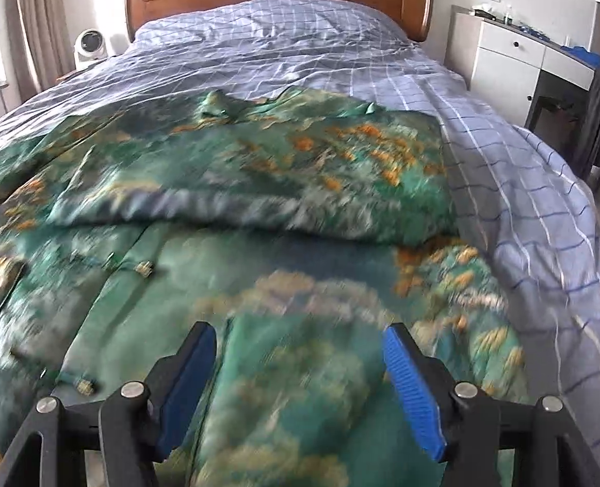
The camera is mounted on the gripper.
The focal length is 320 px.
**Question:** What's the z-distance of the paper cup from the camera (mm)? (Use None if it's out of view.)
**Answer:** None

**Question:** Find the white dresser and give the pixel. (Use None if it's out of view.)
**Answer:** (x=516, y=60)

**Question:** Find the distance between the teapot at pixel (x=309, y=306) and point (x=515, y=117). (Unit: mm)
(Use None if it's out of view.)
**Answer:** None

